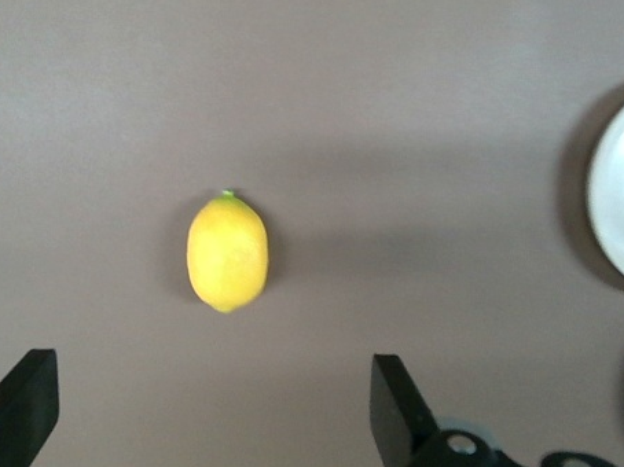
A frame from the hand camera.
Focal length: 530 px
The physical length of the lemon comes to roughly ten centimetres.
